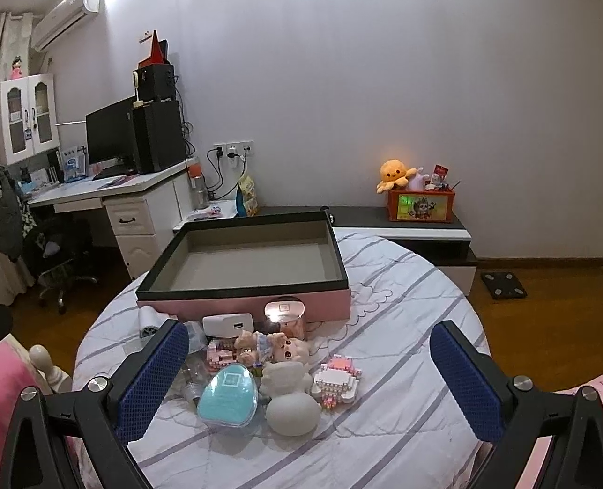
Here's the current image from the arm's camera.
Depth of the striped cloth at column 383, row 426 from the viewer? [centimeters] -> 21.0 centimeters.
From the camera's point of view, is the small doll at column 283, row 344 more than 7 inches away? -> Yes.
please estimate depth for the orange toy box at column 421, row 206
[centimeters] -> 128.2 centimeters.
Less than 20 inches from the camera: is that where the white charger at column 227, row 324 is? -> Yes.
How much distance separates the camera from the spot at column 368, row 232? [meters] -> 1.255 meters.
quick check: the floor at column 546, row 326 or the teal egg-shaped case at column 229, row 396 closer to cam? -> The teal egg-shaped case.
